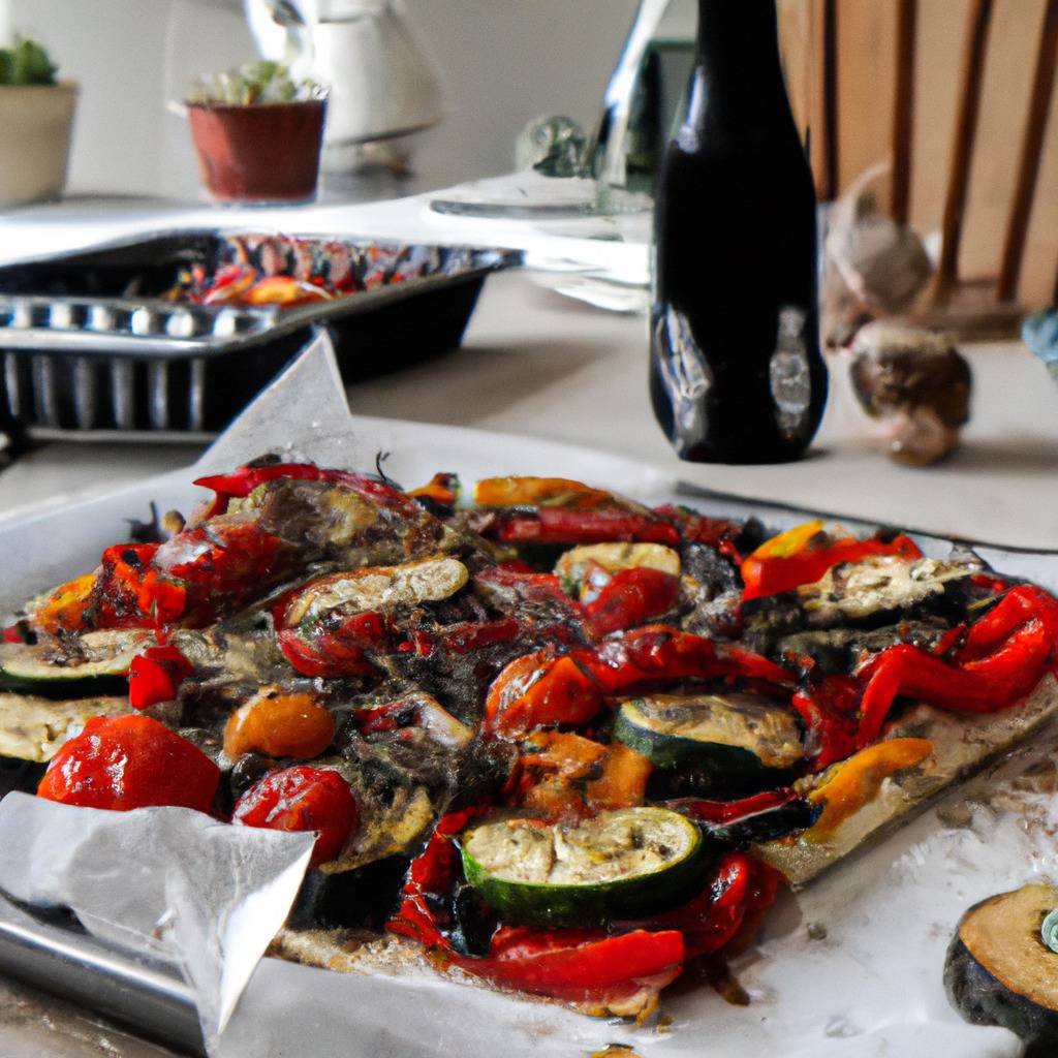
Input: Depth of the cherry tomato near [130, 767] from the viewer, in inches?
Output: 19.7 in
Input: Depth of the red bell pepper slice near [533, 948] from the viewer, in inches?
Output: 18.2 in
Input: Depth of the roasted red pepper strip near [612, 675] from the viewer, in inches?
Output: 21.7 in
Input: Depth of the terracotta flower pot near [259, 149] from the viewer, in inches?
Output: 51.1 in
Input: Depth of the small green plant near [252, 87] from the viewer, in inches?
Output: 49.4 in
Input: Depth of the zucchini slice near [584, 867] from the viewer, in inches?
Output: 18.7 in
